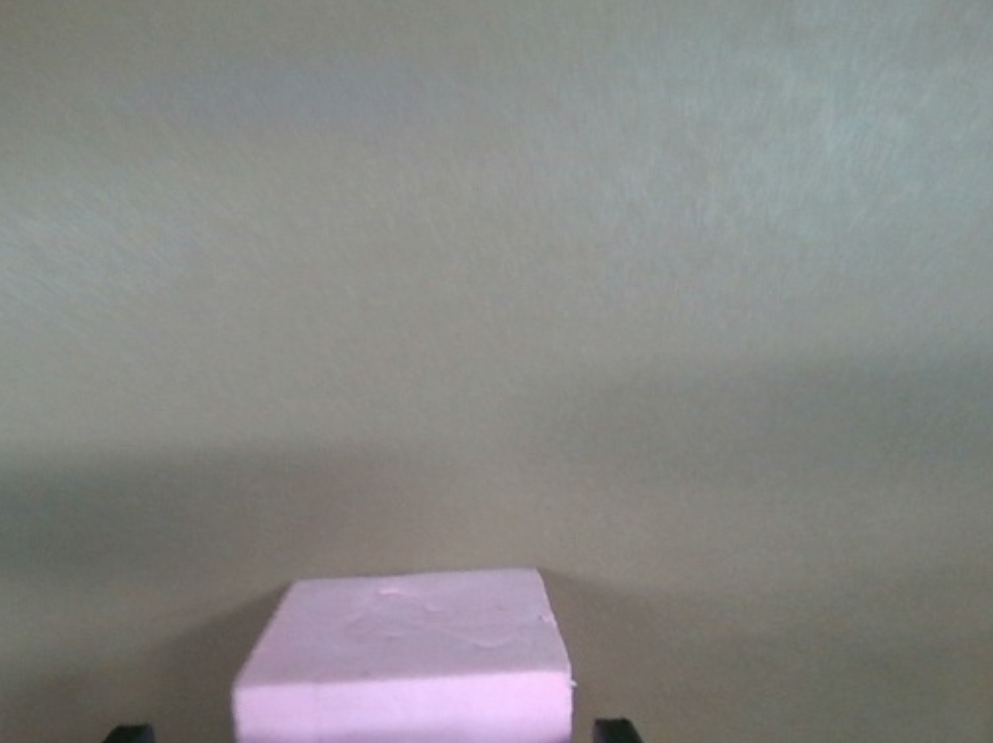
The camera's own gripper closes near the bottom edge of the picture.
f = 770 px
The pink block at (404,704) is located 0.034 m from the end effector's fingertips.
